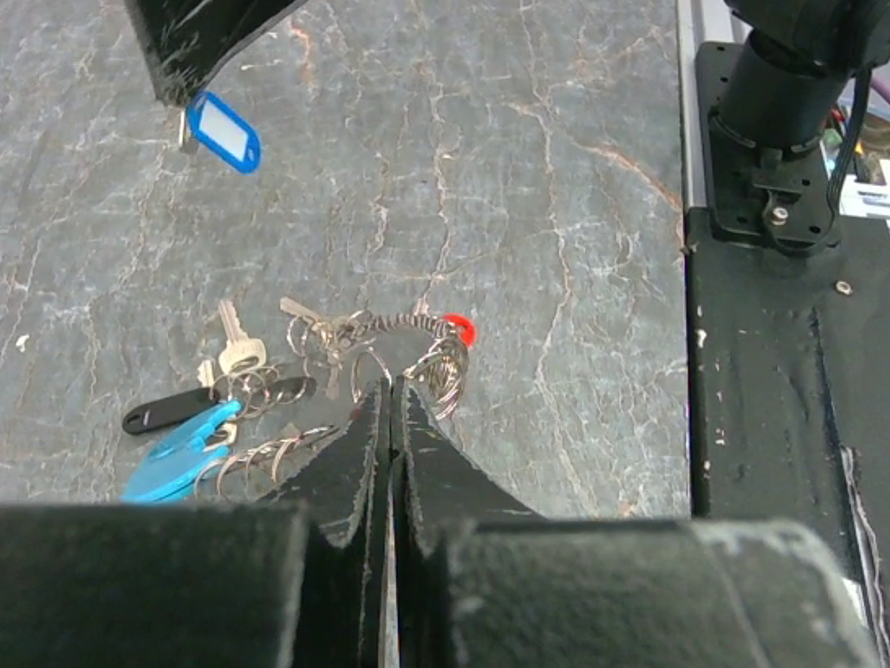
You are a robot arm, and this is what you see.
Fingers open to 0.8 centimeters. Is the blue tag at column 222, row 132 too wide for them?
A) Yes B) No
A) Yes
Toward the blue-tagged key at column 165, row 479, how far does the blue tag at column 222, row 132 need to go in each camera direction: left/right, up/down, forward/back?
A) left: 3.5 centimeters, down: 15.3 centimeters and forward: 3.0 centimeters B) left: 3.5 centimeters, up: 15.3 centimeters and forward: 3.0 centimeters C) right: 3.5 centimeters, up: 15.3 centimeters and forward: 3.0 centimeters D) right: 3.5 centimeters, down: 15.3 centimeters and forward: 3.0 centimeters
A) left: 3.5 centimeters, down: 15.3 centimeters and forward: 3.0 centimeters
